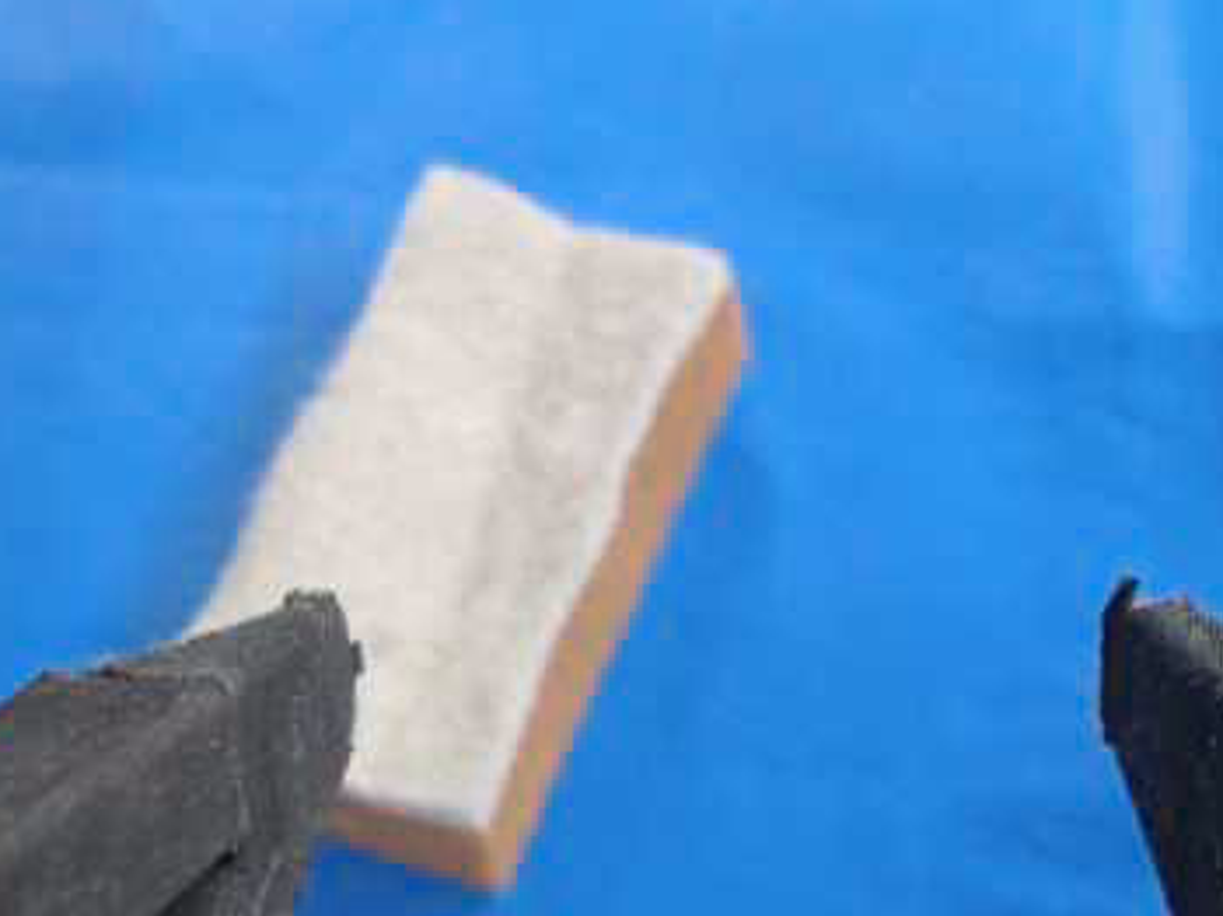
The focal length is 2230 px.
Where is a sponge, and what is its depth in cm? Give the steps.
Position in the image: (501, 494)
Opposite edges: (289, 436), (642, 597)
Apparent size = √((642 − 289)² + (597 − 436)²) = 388 px
Actual size ≈ 6.2 cm
Distance from the camera = focal length × actual size ÷ apparent size = 2230 × 6.2 ÷ 388 = 35.6 cm
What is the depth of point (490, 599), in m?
0.327
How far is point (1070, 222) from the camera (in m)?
0.394
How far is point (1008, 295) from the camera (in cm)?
38.6
